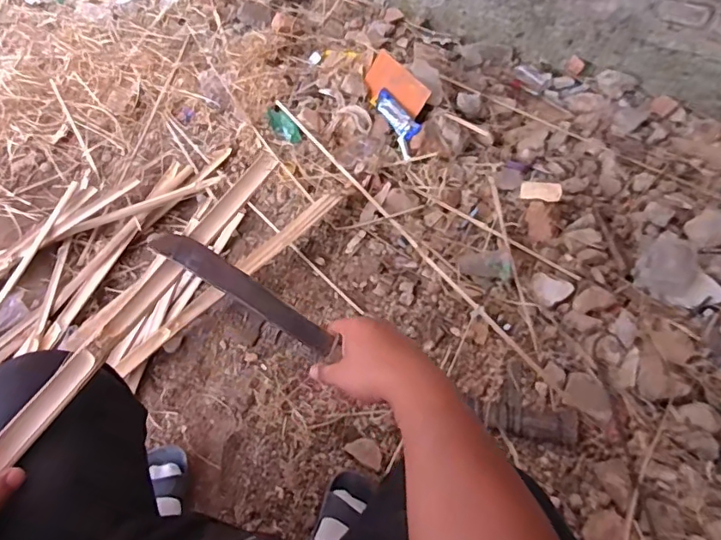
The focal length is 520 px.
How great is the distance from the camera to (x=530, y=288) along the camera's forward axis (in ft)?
3.60

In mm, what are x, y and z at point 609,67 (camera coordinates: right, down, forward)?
(615, -519, 1420)

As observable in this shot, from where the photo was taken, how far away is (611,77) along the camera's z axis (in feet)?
4.59

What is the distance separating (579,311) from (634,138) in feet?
1.77

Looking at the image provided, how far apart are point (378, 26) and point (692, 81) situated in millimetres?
776

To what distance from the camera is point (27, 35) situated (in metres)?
1.32

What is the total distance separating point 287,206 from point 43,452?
2.609 feet

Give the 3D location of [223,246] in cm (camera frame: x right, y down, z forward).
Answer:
(-29.6, -5.1, 106.6)

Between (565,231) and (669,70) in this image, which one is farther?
(669,70)

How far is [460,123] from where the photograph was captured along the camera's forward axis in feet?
4.01

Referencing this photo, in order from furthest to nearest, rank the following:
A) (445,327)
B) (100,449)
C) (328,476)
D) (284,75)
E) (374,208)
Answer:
(284,75) → (374,208) → (445,327) → (328,476) → (100,449)

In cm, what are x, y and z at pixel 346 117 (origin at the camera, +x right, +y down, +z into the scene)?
(-4.2, -36.6, 123.0)

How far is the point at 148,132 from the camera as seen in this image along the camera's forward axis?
1200mm

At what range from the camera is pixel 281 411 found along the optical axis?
0.90 metres

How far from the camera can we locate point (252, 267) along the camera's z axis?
3.285ft

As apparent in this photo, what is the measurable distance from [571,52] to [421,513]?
4.422ft

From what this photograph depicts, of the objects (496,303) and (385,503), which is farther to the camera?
(496,303)

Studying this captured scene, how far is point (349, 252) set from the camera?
1.10 metres

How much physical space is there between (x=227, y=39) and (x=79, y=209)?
64.8cm

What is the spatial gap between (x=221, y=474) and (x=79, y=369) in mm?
452

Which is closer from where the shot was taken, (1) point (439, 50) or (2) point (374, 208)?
(2) point (374, 208)

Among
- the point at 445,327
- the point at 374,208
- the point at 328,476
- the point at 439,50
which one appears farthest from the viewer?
the point at 439,50

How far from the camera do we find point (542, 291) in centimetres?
109.2
